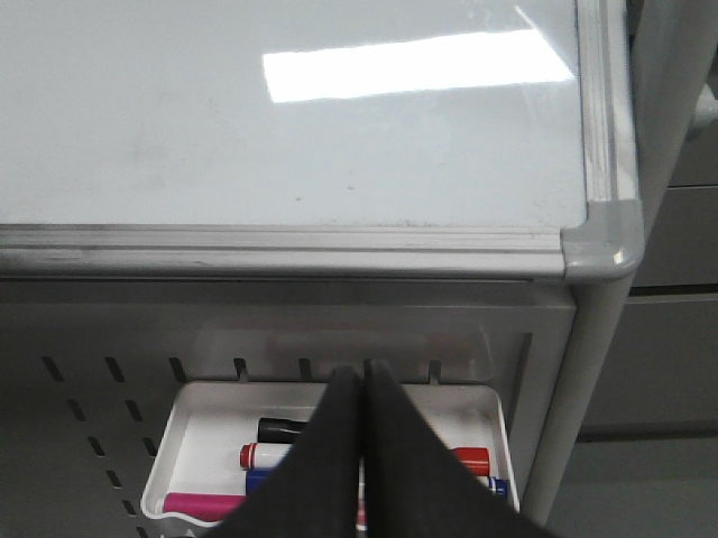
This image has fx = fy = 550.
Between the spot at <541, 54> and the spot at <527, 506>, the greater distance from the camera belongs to the spot at <527, 506>.
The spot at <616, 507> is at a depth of 1.049 m.
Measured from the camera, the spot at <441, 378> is 0.335 m away.
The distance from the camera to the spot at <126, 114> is 0.238 m.
